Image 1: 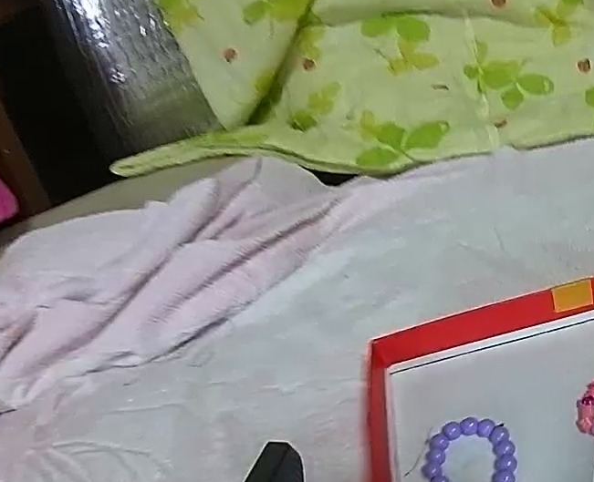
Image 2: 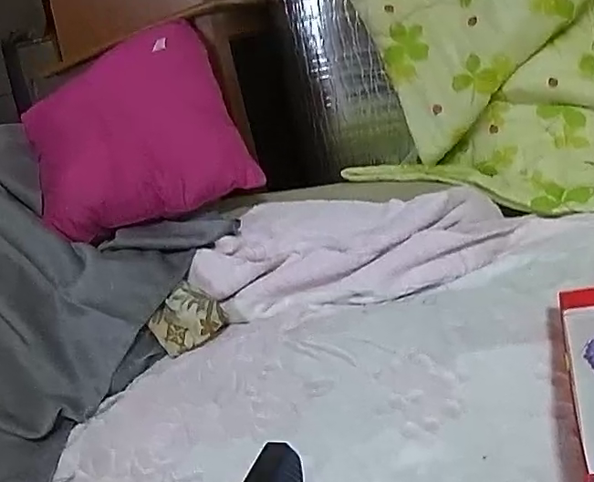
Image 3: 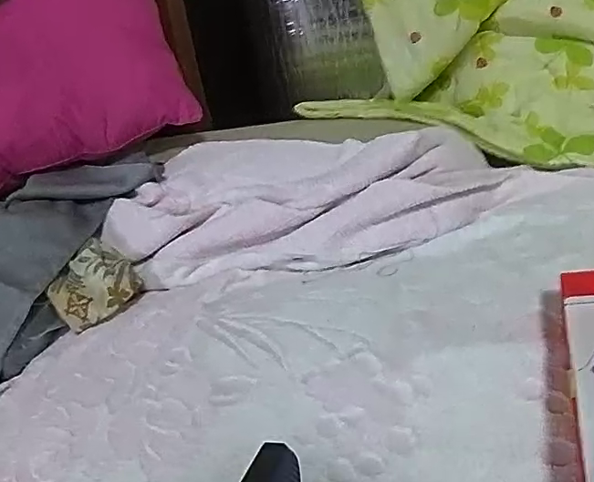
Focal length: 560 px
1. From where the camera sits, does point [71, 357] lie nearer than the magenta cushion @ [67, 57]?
yes
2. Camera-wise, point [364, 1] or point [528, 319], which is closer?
point [528, 319]
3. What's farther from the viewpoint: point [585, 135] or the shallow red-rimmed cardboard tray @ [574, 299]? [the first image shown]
point [585, 135]
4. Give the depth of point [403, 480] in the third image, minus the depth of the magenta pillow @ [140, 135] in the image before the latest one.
-23.7 in
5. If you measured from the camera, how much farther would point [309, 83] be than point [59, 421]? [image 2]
21.7 in
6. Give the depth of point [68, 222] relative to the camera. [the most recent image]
26.5 in
